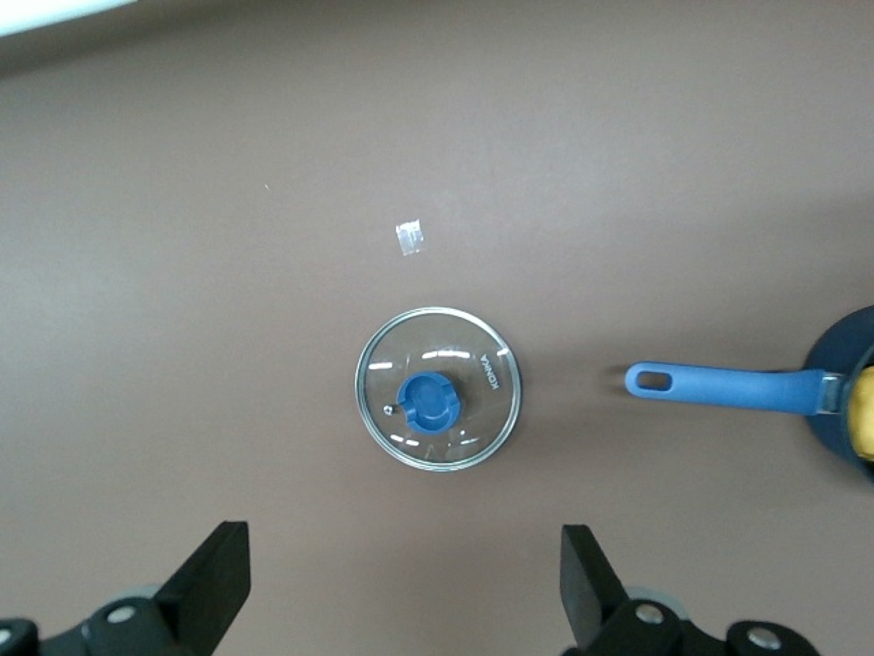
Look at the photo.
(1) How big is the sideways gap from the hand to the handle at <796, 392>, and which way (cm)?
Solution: right 29.0 centimeters
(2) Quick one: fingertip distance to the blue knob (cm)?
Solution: about 33.4 centimeters
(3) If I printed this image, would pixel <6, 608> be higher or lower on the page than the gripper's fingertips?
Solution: lower
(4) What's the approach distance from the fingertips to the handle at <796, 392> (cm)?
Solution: about 25.1 centimeters
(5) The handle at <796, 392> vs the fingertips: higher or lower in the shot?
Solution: higher
